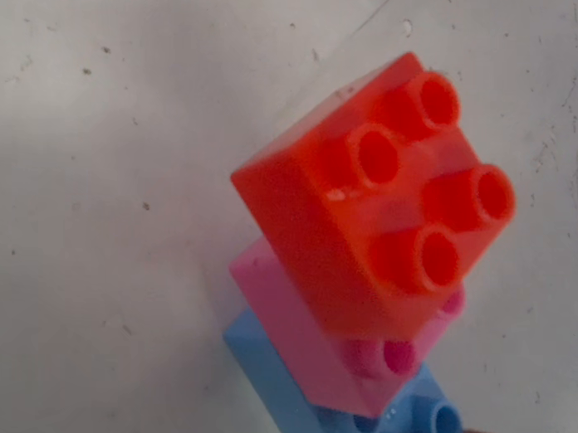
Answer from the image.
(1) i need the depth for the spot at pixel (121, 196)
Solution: 4.8 in.
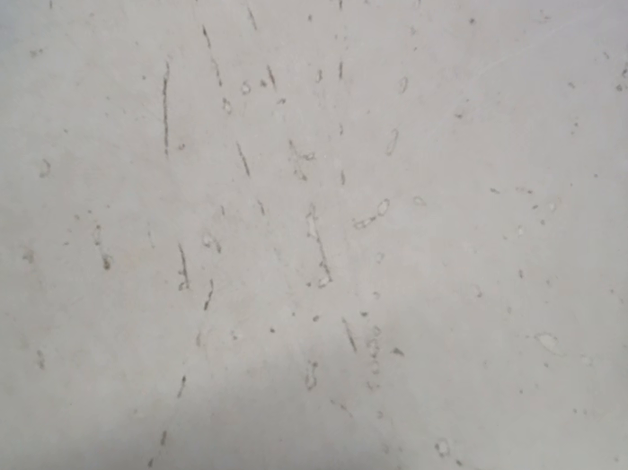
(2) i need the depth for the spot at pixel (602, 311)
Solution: 6.1 in.
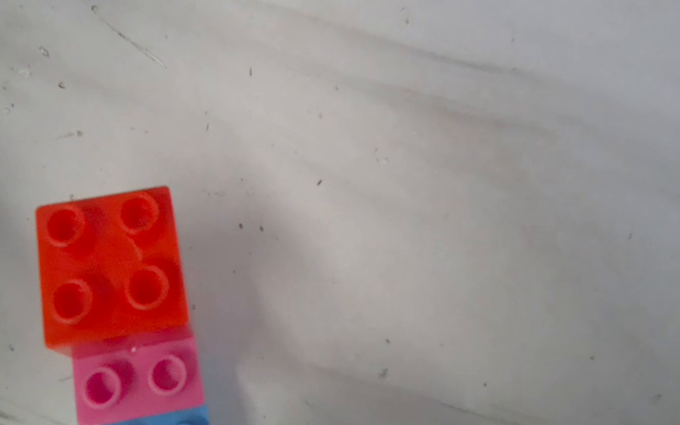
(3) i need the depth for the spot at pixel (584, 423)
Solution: 7.0 in.
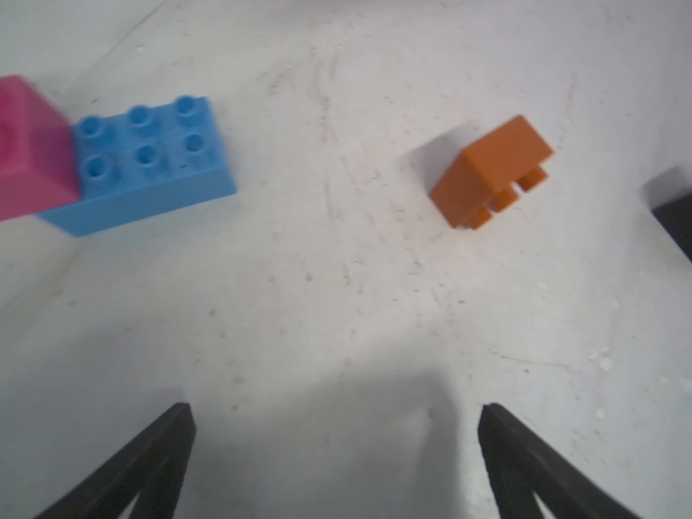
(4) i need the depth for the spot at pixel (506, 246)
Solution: 5.2 in.
